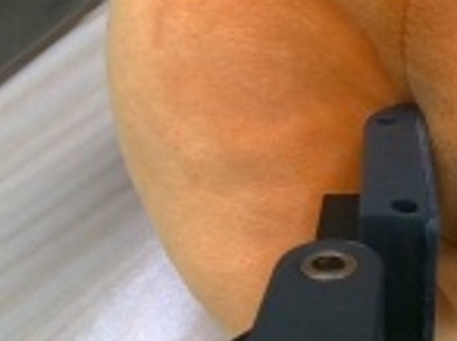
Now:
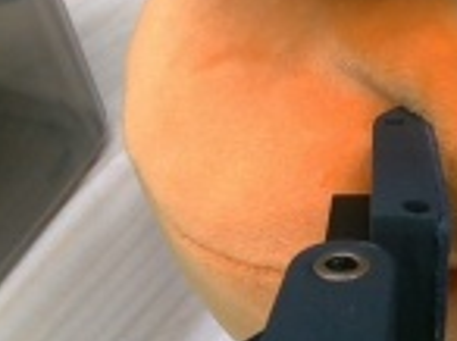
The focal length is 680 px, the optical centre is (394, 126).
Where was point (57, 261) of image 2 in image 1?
[43, 95]
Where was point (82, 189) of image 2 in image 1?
[80, 30]
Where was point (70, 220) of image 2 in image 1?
[62, 58]
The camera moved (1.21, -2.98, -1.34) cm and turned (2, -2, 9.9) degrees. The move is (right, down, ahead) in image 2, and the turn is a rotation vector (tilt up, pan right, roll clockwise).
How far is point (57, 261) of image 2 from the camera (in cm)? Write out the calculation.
Match in image 1: (43, 95)
Lens distortion: small
Corrected for the turn = (43, 95) rotated by (-2, 2, -9.9) degrees = (74, 177)
Parallax in y = 177 − 261 = -84 px
Pixels from centre = 177 − 126 = 51 px
Depth = (focal length × move down − pixels from centre × move ahead) / parallax = (680 × (-2.98) − 51 × (-1.34)) / (-84) = (-2026.4 − (-68.34)) / (-84) = -1958.06 / (-84) = 23.3 cm
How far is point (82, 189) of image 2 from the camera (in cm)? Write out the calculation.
Match in image 1: (80, 30)
Lens distortion: small
Corrected for the turn = (80, 30) rotated by (-2, 2, -9.9) degrees = (100, 108)
Parallax in y = 108 − 189 = -81 px
Pixels from centre = 108 − 126 = -18 px
Depth = (focal length × move down − pixels from centre × move ahead) / parallax = (680 × (-2.98) − (-18) × (-1.34)) / (-81) = (-2026.4 − 24.12) / (-81) = -2050.52 / (-81) = 25.3 cm
